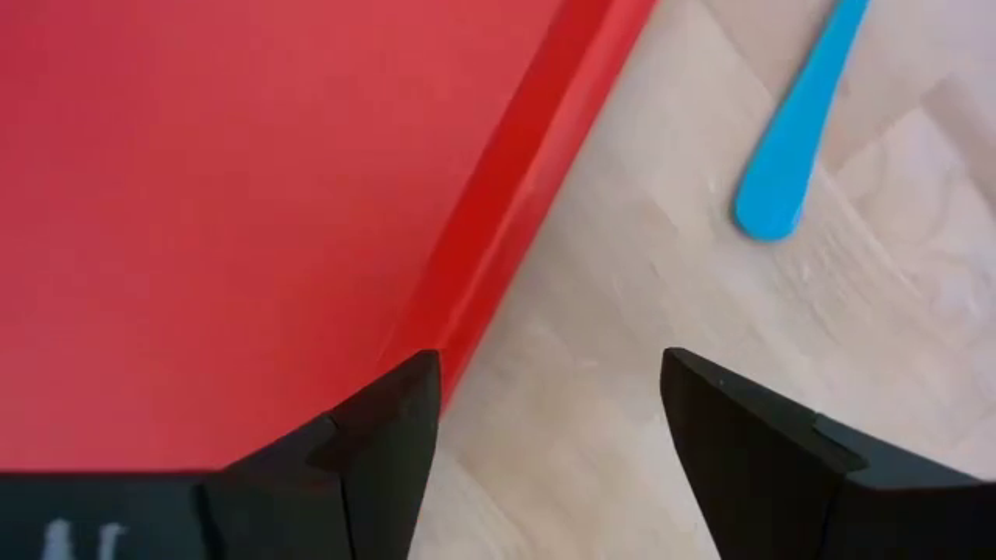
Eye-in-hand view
Please report the left/right offset of the red tray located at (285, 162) from the gripper. (Unit: inches)
Answer: Roughly 2.8 inches left for the red tray.
Going by the picture from the wrist, should the gripper shift up or shift down to point at the red tray?
Answer: Needs to go up.
find the forward offset of the red tray from the fingertips along the gripper's axis
(Unit: inches)
Answer: 1.9 inches.
